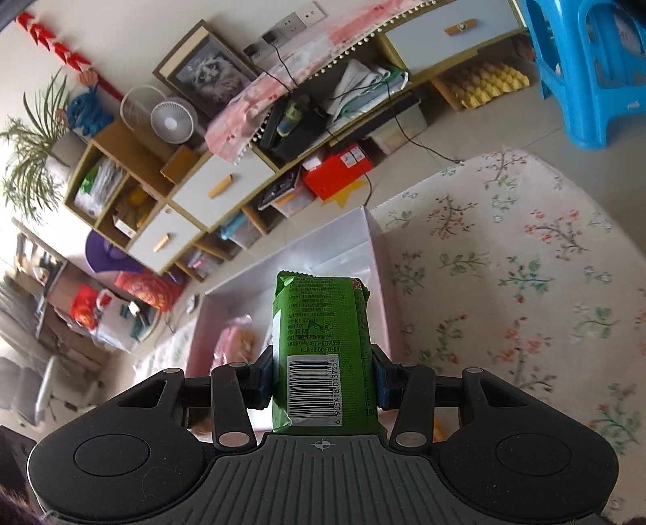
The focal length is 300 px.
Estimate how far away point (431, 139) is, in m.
0.860
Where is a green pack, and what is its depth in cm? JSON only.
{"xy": [324, 385], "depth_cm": 9.5}
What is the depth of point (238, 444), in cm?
5.5
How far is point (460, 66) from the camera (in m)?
0.862
